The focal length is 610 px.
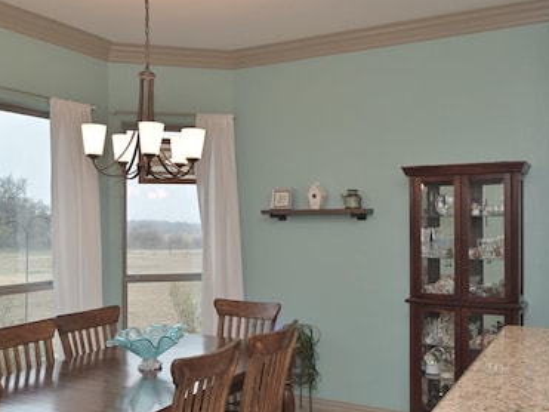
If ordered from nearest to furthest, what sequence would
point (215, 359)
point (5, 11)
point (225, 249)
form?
point (215, 359) → point (5, 11) → point (225, 249)

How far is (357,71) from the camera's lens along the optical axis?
479 cm

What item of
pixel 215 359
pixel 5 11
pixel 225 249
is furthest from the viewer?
pixel 225 249

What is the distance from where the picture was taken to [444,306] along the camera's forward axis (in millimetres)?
4133

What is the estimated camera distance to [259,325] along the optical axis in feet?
13.3

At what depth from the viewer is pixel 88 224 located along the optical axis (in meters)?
4.56

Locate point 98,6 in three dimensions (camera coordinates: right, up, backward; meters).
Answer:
(-1.19, 1.34, -4.13)

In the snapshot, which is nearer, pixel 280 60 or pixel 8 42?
pixel 8 42

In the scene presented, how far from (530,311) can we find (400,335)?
3.00 ft

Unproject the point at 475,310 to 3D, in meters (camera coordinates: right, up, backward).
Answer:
(1.31, -0.68, -4.04)

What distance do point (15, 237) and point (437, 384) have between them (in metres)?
3.12

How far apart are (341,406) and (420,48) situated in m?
2.77

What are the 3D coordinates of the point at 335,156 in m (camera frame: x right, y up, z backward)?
(0.47, 0.39, -4.86)

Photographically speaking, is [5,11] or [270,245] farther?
[270,245]

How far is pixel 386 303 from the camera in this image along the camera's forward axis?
4.61 metres

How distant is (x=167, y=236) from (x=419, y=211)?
2.11 m

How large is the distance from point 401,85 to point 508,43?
2.50 feet

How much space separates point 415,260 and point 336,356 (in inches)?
42.6

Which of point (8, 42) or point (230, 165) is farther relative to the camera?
point (230, 165)

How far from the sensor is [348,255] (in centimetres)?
478

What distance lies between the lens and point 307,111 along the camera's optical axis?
4.98 meters

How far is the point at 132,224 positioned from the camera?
5065 mm

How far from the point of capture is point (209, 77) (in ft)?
17.1
